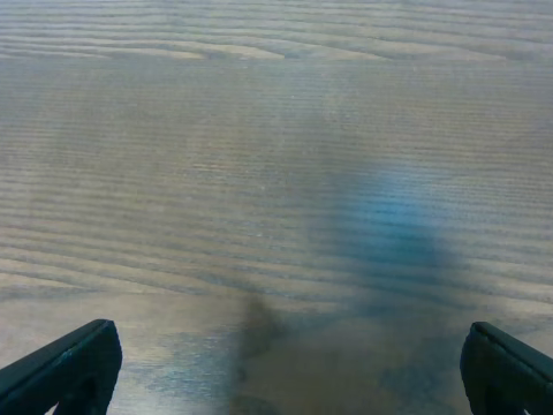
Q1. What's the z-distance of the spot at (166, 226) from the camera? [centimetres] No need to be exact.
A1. 21 cm

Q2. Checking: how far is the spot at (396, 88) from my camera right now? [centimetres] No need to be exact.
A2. 25 cm

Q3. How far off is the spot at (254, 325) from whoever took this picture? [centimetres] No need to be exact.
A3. 18 cm

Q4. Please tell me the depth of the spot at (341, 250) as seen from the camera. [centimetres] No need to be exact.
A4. 20 cm

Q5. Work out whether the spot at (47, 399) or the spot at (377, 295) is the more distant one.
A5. the spot at (377, 295)

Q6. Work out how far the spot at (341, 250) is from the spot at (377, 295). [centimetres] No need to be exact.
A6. 3 cm

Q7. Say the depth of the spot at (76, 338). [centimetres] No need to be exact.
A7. 8 cm

